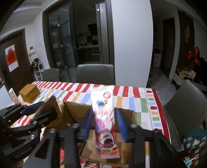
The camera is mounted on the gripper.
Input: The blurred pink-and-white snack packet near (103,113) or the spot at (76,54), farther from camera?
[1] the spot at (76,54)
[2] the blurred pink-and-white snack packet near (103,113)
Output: [1] the spot at (76,54)
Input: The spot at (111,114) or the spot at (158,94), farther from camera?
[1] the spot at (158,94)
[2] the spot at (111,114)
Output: [1] the spot at (158,94)
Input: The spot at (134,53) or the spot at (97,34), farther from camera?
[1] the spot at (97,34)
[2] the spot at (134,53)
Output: [1] the spot at (97,34)
